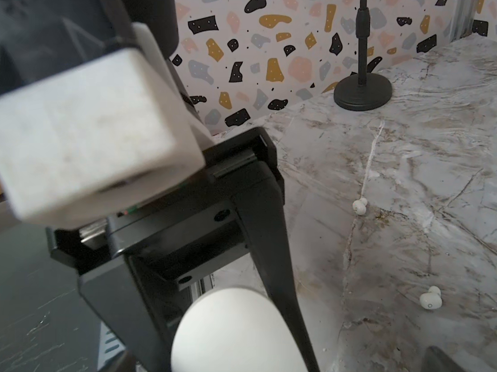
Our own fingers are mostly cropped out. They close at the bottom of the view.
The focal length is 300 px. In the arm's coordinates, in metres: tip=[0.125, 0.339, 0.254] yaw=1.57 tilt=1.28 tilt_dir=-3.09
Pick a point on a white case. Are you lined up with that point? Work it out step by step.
White case: pixel (237, 359)
Spot straight below the gripper: (282, 368)
Gap right in the picture ≈ -0.014 m
Gap up in the picture ≈ 0.002 m
Picture right, in the arm's axes = (cos(yaw), sin(yaw)) = (cos(1.57), sin(1.57)) = (0.001, 1.000)
Picture up, in the arm's axes = (-sin(yaw), cos(yaw)) = (-1.000, 0.001)
Move = gap right · picture right + gap up · picture up = -0.014 · (0.001, 1.000) + 0.002 · (-1.000, 0.001) = (-0.002, -0.014) m
Goal = tip + move = (0.125, 0.339) + (-0.002, -0.014) = (0.123, 0.325) m
Distance to move = √((-0.002)² + (-0.014)²) = 0.014 m
Lined up (within 0.02 m)? 0.014 < 0.02, so yes
